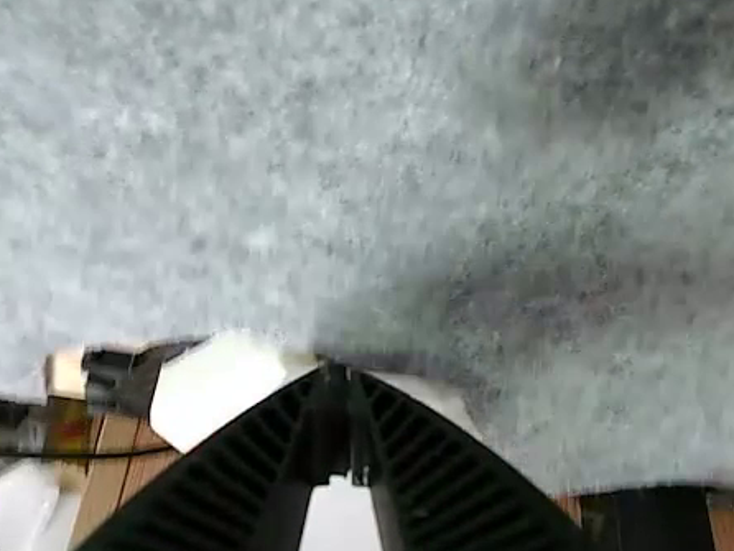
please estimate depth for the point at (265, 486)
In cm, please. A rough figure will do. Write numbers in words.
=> ten centimetres
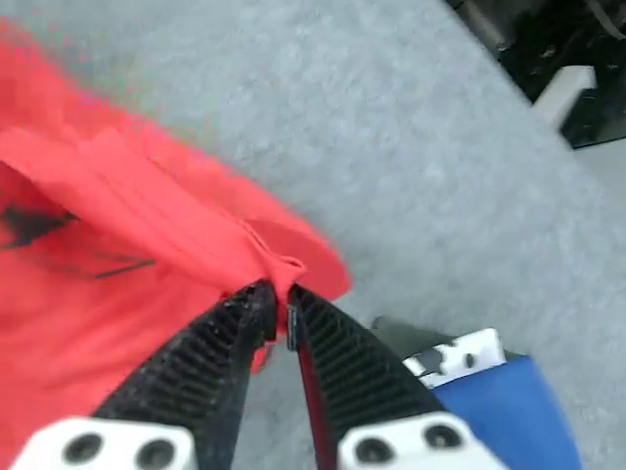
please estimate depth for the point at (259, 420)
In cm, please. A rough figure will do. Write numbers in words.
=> thirty centimetres
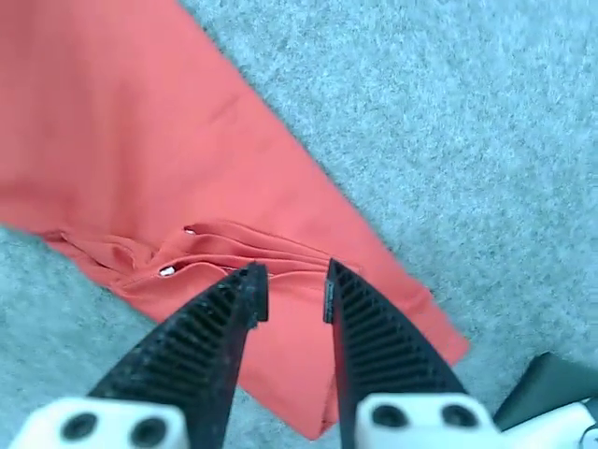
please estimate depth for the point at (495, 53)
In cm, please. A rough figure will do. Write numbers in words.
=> twenty-four centimetres
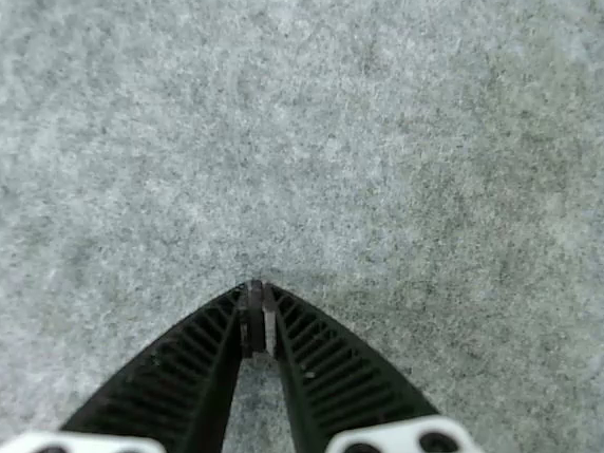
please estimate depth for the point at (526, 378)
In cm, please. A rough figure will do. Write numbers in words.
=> thirteen centimetres
